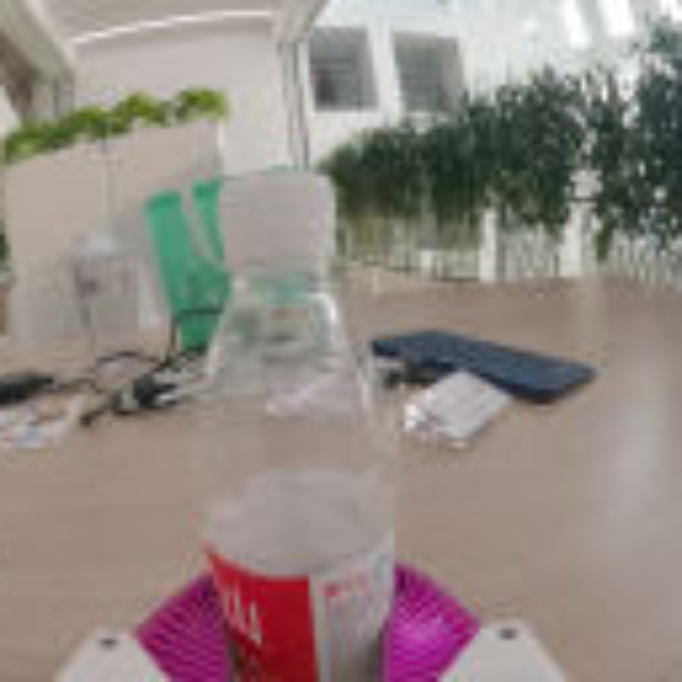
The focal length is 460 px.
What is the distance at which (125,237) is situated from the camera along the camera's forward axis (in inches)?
107.35

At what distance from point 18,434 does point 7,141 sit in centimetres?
320.3

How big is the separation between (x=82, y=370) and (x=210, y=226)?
0.973 ft

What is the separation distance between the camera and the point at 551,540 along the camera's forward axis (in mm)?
219

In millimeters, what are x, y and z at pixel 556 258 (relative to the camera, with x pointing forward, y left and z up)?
(2763, -1400, 555)

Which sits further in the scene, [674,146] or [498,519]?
[674,146]

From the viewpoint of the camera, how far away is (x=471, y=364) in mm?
494

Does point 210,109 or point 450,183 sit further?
point 450,183

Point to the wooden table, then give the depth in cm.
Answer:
(620, 482), 26.1 cm

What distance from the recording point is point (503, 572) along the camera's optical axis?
0.658 feet

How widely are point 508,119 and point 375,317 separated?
264.7 cm

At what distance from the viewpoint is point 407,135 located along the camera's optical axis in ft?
12.979

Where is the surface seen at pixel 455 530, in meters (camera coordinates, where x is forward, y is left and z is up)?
(0.241, -0.066, -0.105)

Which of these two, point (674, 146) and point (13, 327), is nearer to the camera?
point (13, 327)

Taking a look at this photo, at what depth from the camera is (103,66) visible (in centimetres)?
524.4

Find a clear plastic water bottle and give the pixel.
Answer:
[295, 455]

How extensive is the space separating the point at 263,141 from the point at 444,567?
6.541 meters

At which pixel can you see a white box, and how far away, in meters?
[45,311], 0.973 meters

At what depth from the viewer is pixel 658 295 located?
94.8 cm

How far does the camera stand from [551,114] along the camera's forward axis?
8.037 feet
